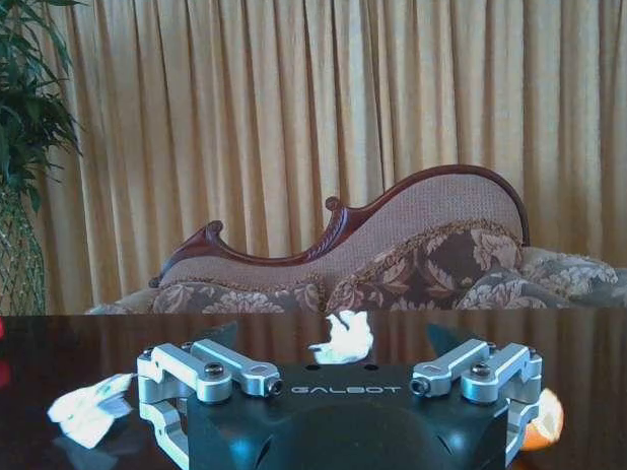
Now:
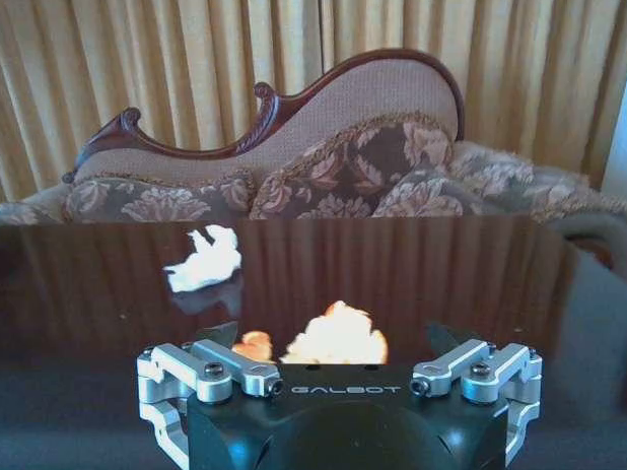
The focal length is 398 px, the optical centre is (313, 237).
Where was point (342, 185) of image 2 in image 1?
[413, 289]
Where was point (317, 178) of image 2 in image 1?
[388, 282]
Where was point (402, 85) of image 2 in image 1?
[464, 196]
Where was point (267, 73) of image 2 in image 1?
[333, 191]
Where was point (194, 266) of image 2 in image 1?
[335, 343]
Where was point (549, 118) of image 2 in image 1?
[614, 223]
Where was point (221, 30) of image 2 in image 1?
[294, 156]
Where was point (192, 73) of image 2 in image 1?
[266, 192]
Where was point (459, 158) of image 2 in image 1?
[530, 262]
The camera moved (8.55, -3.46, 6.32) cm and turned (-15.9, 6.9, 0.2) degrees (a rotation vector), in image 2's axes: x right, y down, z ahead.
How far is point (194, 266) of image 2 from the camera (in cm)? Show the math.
In image 1: (335, 343)
Lens distortion: small
Corrected for the turn = (335, 343) rotated by (15.9, -6.9, -0.2) degrees = (287, 230)
Parallax in x = 287 − 194 = 93 px
Pixels from centre = 287 − 313 = -26 px
Depth = (focal length × move right − pixels from centre × move ahead) ÷ parallax = (398 × 8.55 − (-26) × 6.32) ÷ 93 = (3402.9 − (-164.32)) ÷ 93 = 3567.22 ÷ 93 = 38.4 cm
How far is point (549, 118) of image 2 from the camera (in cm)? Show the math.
In image 1: (614, 223)
Lens distortion: small
Corrected for the turn = (614, 223) rotated by (15.9, -6.9, -0.2) degrees = (556, 113)
Parallax in x = 556 − 549 = 7 px, too small to triangulate
Estimated depth ≈ 213.2 cm
